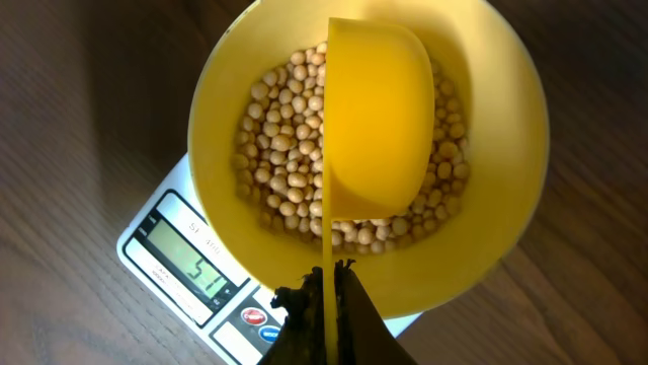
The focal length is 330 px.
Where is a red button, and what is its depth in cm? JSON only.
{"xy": [255, 317], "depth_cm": 19.2}
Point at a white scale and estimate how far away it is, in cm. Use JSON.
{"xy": [172, 251], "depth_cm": 19.0}
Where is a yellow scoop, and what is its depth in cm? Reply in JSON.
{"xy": [379, 97], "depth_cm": 9.7}
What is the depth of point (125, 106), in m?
0.197
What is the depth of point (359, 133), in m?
0.097
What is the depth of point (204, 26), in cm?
18.8
